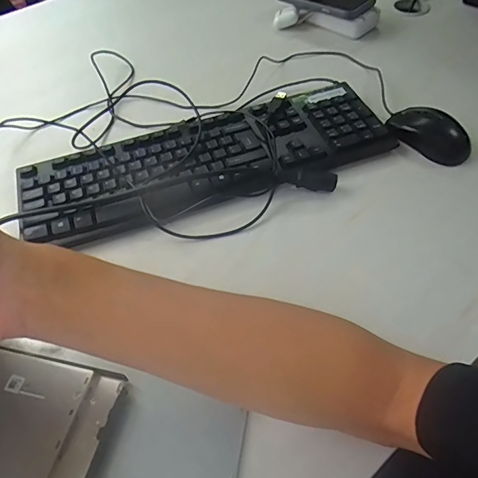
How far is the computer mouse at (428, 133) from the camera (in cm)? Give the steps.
Opposite edges: (395, 112), (466, 160)
Actual size ≈ 10.8 cm
Apparent size = √((466 − 395)² + (160 − 112)²) = 86 px
Focal length ≈ 420 px
Distance = focal length × actual size ÷ apparent size = 420 × 10.8 ÷ 86 = 52.7 cm
